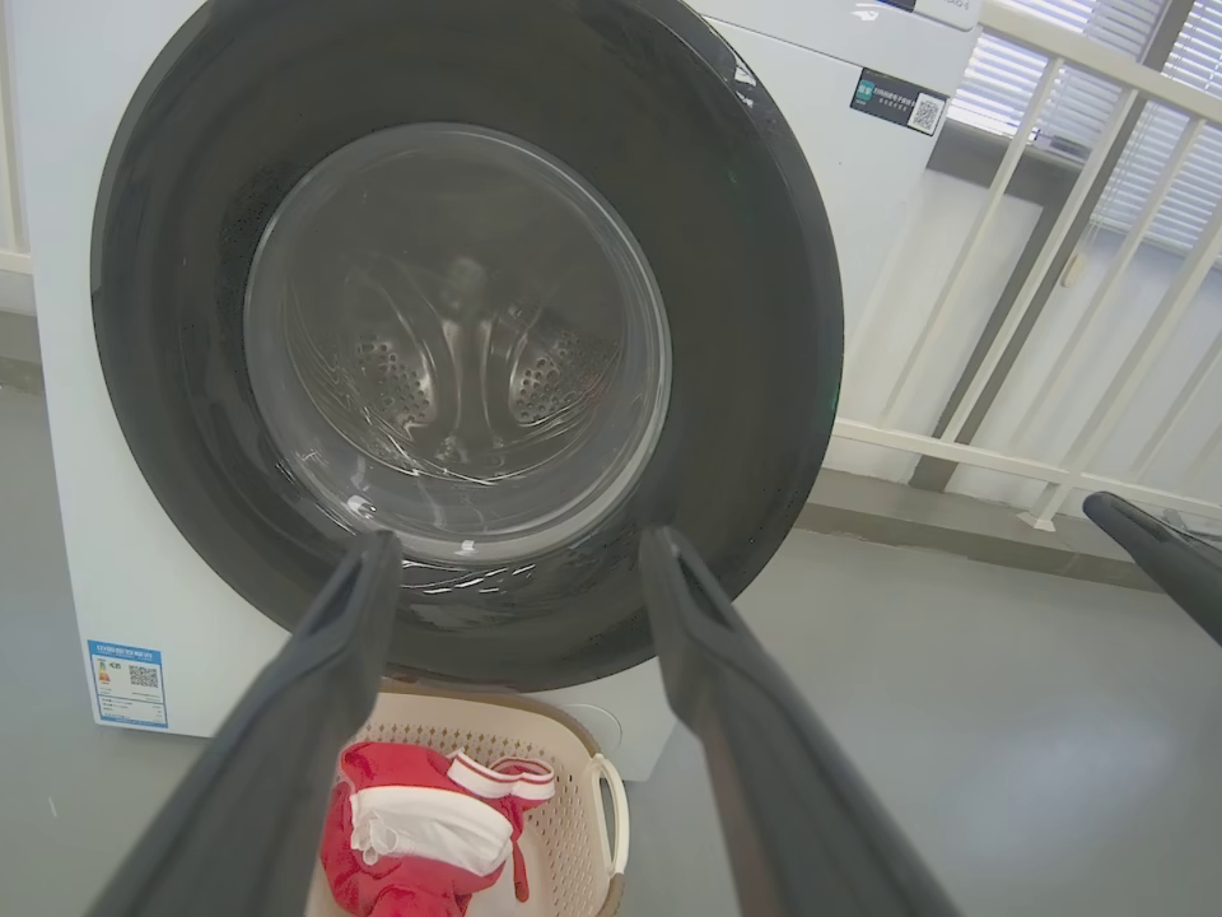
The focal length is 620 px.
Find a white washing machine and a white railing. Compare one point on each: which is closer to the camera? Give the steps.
White washing machine: pixel (443, 233), depth ≈ 45.5 cm
White railing: pixel (1071, 475), depth ≈ 166.6 cm
Compare the depths: 45.5 < 166.6
Answer: white washing machine
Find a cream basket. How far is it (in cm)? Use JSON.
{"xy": [499, 727], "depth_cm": 63.0}
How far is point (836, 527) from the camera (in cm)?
153.2
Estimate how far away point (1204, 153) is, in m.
1.296
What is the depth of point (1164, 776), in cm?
96.6
